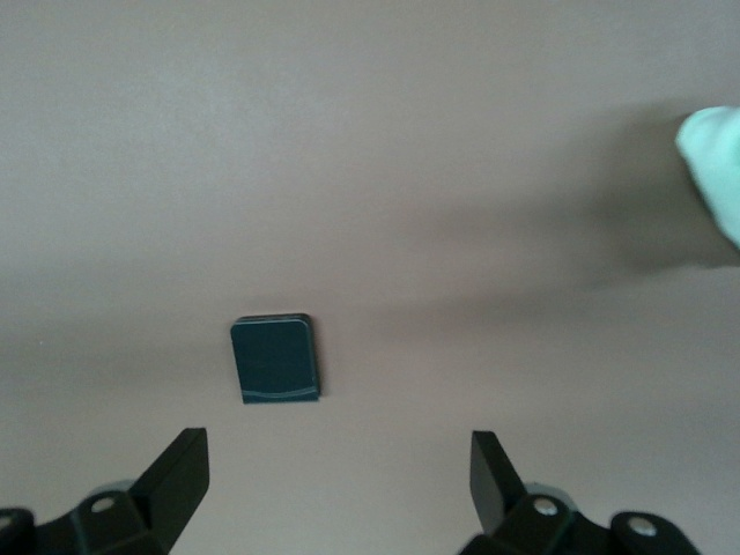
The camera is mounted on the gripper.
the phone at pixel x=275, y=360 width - 0.074 m
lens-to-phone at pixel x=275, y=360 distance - 0.405 m
